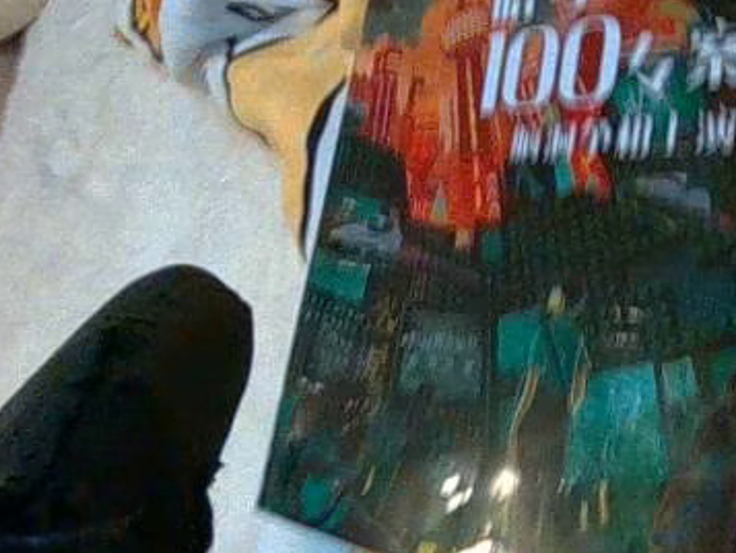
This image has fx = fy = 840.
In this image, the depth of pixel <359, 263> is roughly 25.4 cm.
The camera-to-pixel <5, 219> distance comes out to 115.2 cm.
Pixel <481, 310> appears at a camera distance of 22.0 cm.
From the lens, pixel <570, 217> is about 20.6 cm away.
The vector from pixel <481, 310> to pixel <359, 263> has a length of 4.9 cm.
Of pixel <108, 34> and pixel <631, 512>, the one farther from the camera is pixel <108, 34>.
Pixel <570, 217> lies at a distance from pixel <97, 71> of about 80.2 cm.
